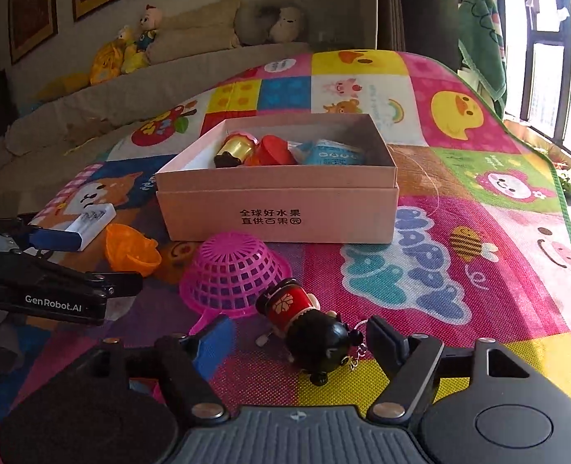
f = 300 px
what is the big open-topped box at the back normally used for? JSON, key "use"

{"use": "holding or storing small items"}

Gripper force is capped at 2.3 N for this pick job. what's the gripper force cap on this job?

The gripper force cap is 2.3 N.

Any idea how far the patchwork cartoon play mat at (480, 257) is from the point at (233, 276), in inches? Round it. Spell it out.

Eight inches.

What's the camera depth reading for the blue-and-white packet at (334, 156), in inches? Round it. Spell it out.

Twelve inches.

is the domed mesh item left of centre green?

No, the domed mesh item is pink.

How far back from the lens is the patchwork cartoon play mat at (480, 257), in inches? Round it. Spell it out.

Nine inches.

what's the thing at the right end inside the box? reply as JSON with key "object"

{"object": "blue-and-white packet"}

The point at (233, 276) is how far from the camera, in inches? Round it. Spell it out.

Eight inches.

